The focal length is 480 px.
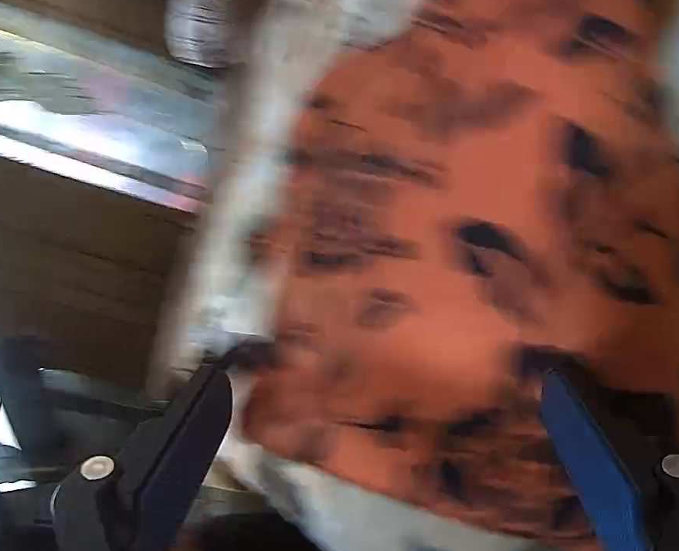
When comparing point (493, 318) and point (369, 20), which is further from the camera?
point (369, 20)

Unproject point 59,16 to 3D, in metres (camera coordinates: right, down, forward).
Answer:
(-0.716, -0.619, 0.904)

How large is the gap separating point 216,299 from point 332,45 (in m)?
0.309

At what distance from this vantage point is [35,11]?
86.9 cm

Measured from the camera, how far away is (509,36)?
152 mm

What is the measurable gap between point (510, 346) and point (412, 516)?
0.414 ft

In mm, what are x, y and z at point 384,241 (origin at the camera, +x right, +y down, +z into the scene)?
(19, -15, 202)

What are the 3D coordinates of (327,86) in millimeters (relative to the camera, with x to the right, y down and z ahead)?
(-9, -121, 289)

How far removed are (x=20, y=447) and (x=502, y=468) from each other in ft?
0.694

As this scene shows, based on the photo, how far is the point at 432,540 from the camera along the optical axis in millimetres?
195

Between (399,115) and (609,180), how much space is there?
12.6cm

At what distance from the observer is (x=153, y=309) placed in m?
1.034

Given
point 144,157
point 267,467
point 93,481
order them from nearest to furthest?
1. point 93,481
2. point 267,467
3. point 144,157

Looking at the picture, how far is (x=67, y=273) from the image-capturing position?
3.034 feet

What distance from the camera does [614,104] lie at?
0.370 feet

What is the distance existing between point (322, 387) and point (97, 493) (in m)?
0.153

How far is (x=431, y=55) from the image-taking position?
205 mm

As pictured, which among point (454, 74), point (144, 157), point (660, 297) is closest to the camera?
point (660, 297)

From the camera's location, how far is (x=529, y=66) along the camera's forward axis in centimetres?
13.9

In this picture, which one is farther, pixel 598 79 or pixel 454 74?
pixel 454 74

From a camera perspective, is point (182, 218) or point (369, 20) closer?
point (369, 20)

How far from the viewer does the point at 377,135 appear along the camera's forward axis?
23.2cm

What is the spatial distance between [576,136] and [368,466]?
0.138 meters
